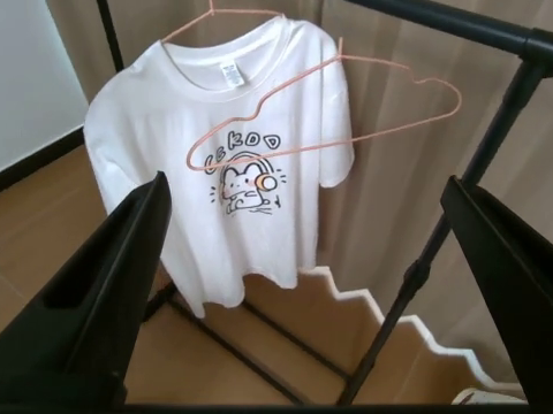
**Give me the depth of the spot at pixel column 273, row 116.**
0.69m.

**What's the length of the vector from the spot at pixel column 467, row 29 to the spot at pixel column 85, row 62?**
1.75m.

**The spot at pixel column 270, row 307 or the spot at pixel column 467, row 29, farther from camera?**
The spot at pixel column 270, row 307.

